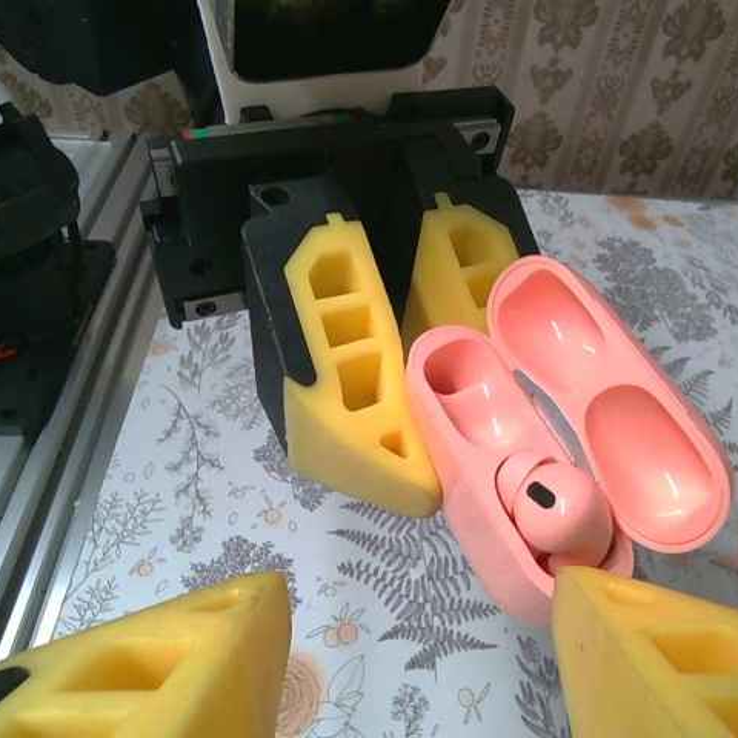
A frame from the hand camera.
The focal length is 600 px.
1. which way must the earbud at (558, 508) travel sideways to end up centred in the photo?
Left
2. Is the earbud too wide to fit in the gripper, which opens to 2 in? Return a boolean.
False
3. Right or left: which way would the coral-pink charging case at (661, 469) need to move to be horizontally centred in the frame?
Left
